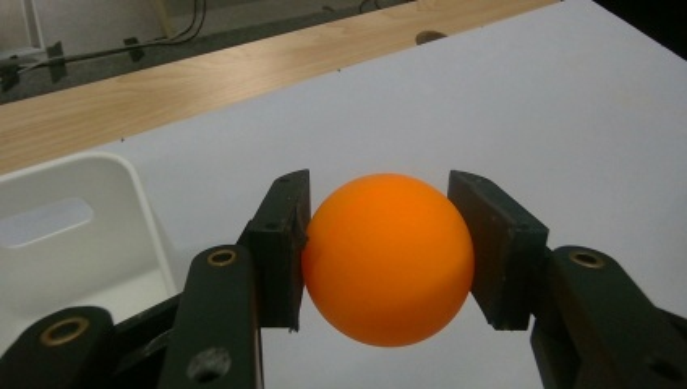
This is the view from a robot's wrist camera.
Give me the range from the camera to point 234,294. about 2.5 in
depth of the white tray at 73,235 about 7.2 in
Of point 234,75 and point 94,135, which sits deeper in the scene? point 234,75
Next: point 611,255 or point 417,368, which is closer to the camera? point 417,368
